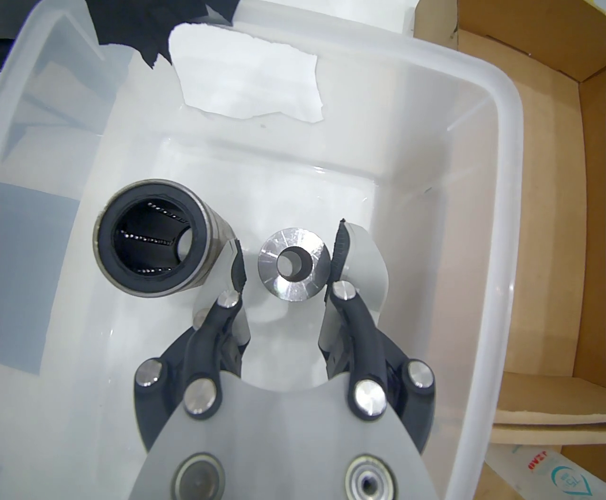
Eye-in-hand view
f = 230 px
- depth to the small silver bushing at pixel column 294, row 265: 12cm.
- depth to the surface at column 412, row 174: 14cm.
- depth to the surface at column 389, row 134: 13cm.
